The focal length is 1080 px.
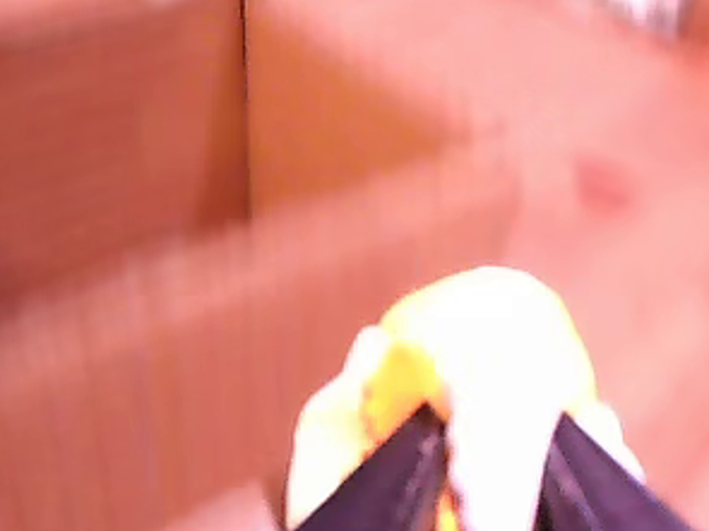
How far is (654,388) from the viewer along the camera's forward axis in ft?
1.633

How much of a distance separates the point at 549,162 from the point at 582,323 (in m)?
0.167

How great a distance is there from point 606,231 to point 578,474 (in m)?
0.520

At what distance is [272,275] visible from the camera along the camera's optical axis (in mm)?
331

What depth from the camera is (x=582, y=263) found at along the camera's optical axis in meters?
0.584

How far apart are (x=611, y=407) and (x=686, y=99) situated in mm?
346

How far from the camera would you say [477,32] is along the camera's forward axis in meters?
0.812

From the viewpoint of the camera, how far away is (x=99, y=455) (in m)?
0.327

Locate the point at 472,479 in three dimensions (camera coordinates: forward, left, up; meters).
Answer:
(0.105, -0.011, -0.020)

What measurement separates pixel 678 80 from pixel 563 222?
22.8 cm

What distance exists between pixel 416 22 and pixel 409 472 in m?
0.740

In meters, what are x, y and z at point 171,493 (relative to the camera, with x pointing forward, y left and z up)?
(0.354, 0.057, -0.071)

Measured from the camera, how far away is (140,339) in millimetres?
315

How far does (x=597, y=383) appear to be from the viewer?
0.501 metres

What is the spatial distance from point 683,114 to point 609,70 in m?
0.068

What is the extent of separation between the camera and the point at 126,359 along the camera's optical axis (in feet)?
1.034

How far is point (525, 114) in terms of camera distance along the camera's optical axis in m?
0.732

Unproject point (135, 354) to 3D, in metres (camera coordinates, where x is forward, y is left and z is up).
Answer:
(0.317, 0.062, -0.025)
